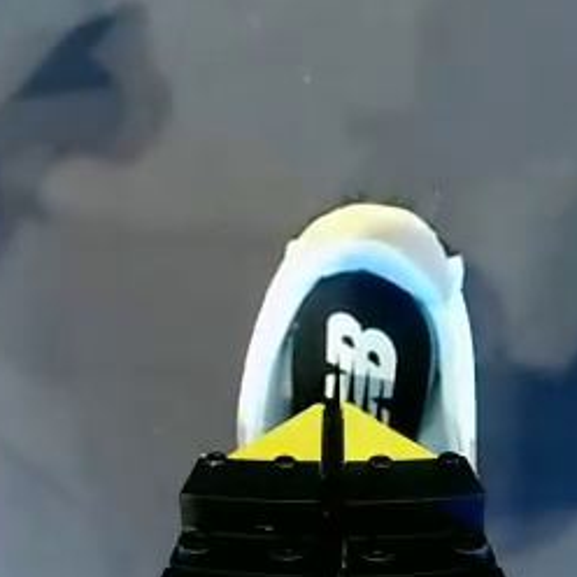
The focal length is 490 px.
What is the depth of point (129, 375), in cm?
26.9
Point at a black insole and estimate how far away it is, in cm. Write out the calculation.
Location: (361, 336)
Edge pixels: (291, 335), (430, 363)
Apparent size = sqrt((430 - 291)^2 + (363 - 335)^2) = 142 px
Real size: about 5.3 cm
Distance = focal length * real size / apparent size = 490 * 5.3 / 142 = 18.3 cm
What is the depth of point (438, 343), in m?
0.165
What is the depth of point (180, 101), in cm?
29.2
